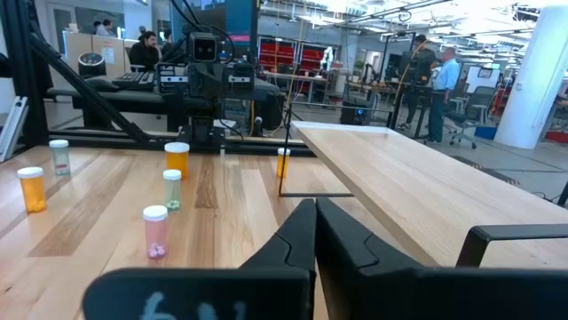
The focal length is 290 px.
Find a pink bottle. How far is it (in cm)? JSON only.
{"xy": [156, 212], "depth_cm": 33.9}
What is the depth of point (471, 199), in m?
0.264
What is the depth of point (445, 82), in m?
4.062
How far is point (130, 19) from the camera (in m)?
3.470
